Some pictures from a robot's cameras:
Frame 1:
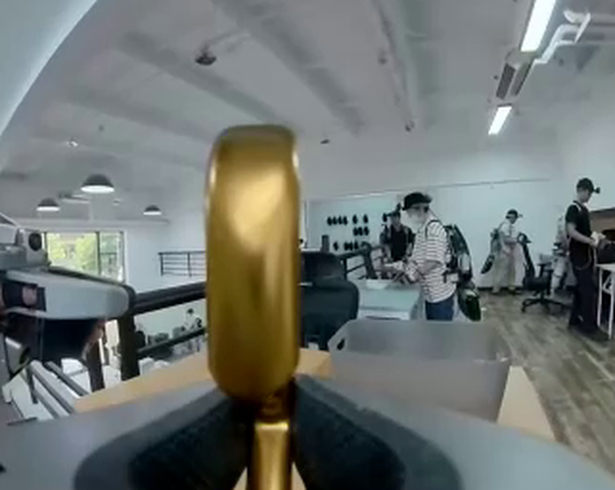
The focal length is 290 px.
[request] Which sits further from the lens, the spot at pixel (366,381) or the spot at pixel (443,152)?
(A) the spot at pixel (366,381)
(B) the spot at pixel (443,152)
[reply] (B) the spot at pixel (443,152)
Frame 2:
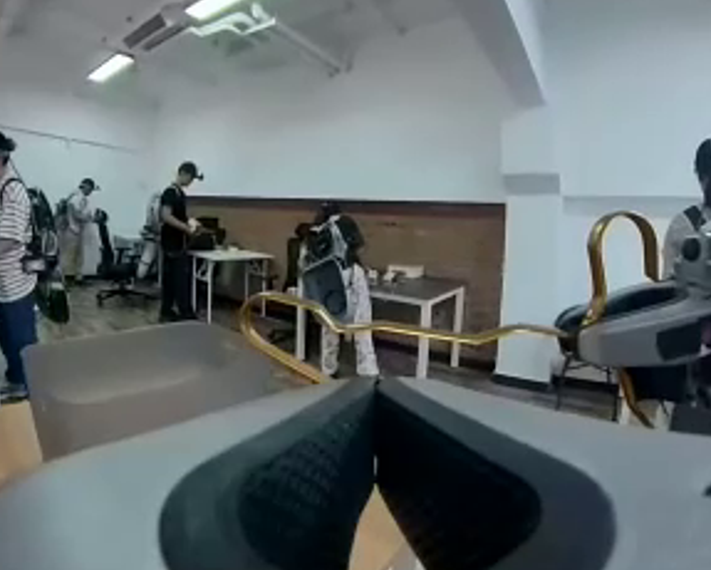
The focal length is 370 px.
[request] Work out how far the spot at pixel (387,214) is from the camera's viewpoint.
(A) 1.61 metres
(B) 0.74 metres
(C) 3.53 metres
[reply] (C) 3.53 metres
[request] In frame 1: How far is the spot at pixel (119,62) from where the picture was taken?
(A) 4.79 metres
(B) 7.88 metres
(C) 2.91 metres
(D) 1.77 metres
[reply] (C) 2.91 metres
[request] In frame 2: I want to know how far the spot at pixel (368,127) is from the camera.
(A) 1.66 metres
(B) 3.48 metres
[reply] (B) 3.48 metres
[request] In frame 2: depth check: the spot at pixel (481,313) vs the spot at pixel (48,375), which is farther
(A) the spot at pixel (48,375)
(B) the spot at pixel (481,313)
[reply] (B) the spot at pixel (481,313)
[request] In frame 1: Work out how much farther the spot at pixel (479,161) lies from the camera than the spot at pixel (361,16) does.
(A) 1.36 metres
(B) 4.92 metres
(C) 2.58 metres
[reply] (C) 2.58 metres
